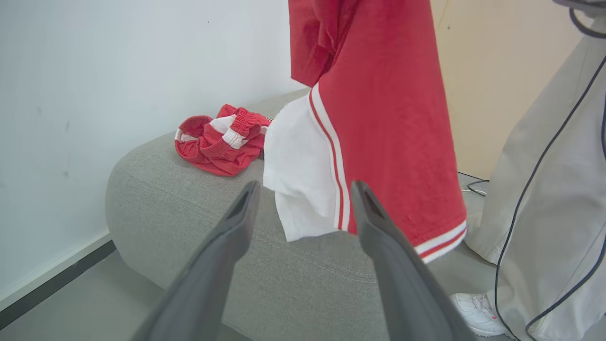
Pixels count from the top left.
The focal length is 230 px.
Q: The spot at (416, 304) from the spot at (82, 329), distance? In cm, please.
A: 65.1 cm
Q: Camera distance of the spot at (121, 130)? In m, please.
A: 0.503 m
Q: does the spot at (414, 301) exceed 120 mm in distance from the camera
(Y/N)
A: N
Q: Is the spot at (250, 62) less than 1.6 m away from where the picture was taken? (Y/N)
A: Y
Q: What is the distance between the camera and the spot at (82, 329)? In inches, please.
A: 16.5 in
